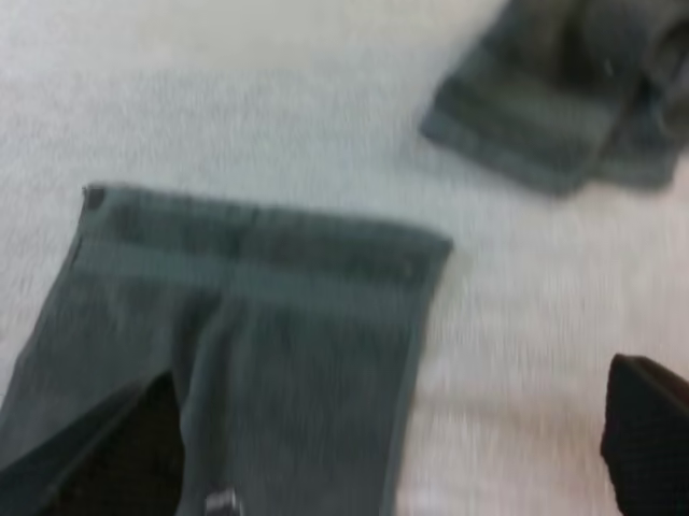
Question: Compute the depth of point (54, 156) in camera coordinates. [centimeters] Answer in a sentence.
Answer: Along the camera's viewing axis, point (54, 156) is 53.4cm out.

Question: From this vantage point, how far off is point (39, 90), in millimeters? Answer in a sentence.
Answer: The distance from the camera to point (39, 90) is 566mm.

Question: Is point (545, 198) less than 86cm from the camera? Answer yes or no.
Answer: Yes.

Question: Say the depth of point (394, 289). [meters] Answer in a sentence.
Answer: The depth of point (394, 289) is 0.415m.

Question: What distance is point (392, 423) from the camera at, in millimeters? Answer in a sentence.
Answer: The distance from the camera to point (392, 423) is 384mm.

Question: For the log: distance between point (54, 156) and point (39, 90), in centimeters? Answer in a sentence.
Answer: In the real scene, point (54, 156) and point (39, 90) are separated by 7.5cm, point to point.

